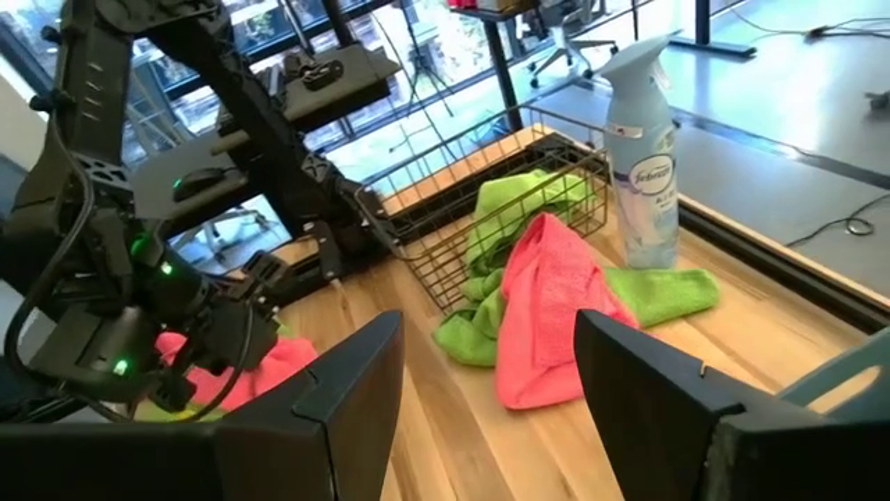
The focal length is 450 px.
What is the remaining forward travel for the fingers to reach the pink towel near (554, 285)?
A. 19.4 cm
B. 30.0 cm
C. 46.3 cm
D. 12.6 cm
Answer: B
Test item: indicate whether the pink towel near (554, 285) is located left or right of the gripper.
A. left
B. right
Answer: B
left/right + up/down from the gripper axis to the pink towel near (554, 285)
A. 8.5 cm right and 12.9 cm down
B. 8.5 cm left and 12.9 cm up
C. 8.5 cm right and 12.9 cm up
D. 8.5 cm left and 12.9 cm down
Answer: A
